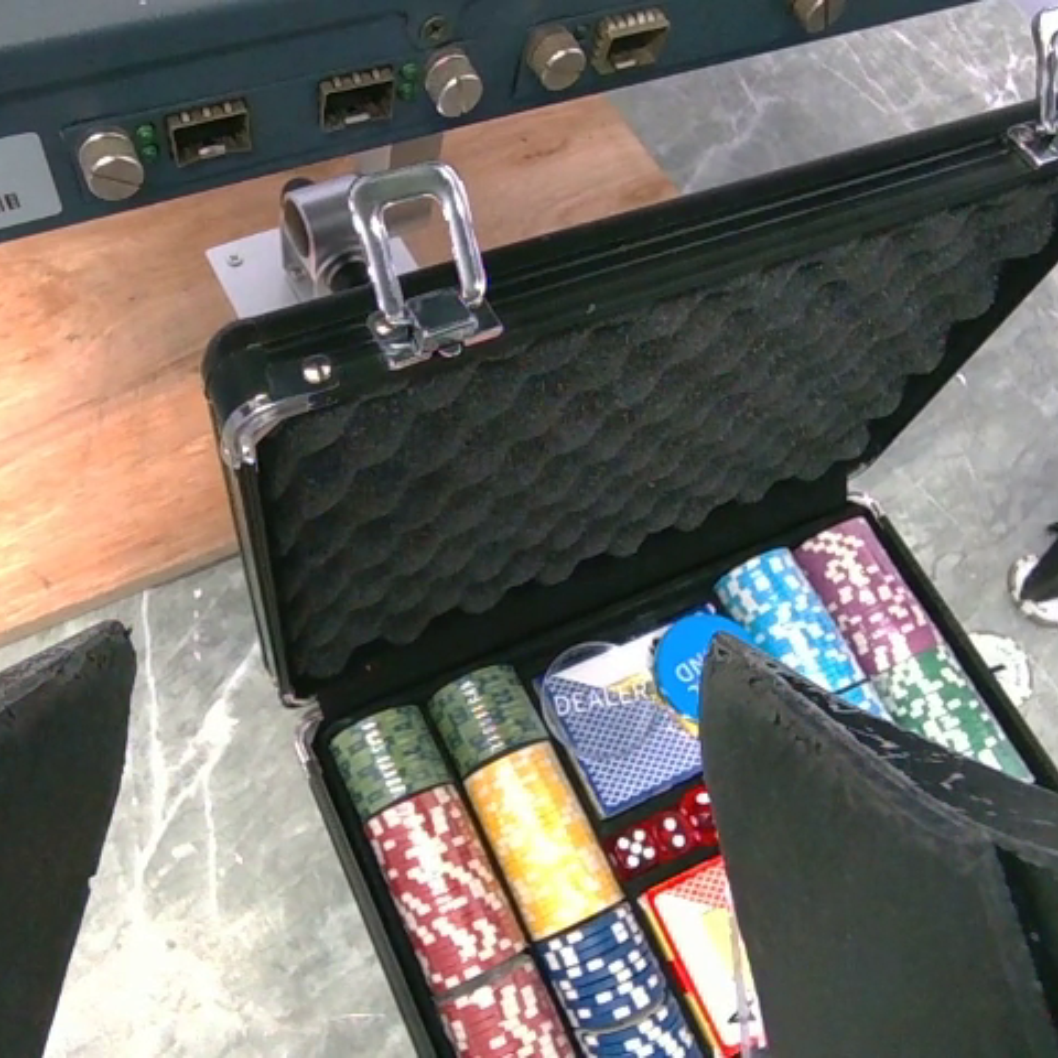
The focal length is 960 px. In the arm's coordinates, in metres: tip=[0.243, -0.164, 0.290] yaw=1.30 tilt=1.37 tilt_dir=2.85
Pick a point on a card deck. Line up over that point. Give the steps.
Card deck: at (616, 746)
Where the gripper would land: (352, 873)
Gap right in the image ≈ 0.107 m
Gap up in the image ≈ 0.055 m
Image right, in the arm's axes = (cos(yaw), sin(yaw)) = (cos(1.30), sin(1.30)) = (0.267, 0.964)
Image up, in the arm's axes = (-sin(yaw), cos(yaw)) = (-0.964, 0.267)
Move = gap right × image right + gap up × image up = 0.107 × (0.267, 0.964) + 0.055 × (-0.964, 0.267) = (-0.024, 0.118) m
New position = tip + move = (0.243, -0.164) + (-0.024, 0.118) = (0.219, -0.046) m
Distance to move = √((-0.024)² + 0.118²) = 0.120 m
Already lined up (within 0.02 m)? 0.120 ≥ 0.02, so no
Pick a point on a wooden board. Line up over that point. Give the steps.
Wooden board: at (51, 419)
Where the gripper would land: (352, 873)
Gap right in the image ≈ -0.157 m
Gap up in the image ≈ 0.204 m
Image right, in the arm's axes = (cos(yaw), sin(yaw)) = (cos(1.30), sin(1.30)) = (0.267, 0.964)
Image up, in the arm's axes = (-sin(yaw), cos(yaw)) = (-0.964, 0.267)
Move = gap right × image right + gap up × image up = -0.157 × (0.267, 0.964) + 0.204 × (-0.964, 0.267) = (-0.239, -0.097) m
New position = tip + move = (0.243, -0.164) + (-0.239, -0.097) = (0.004, -0.261) m
Distance to move = √((-0.239)² + (-0.097)²) = 0.258 m
Already lined up (within 0.02 m)? 0.258 ≥ 0.02, so no
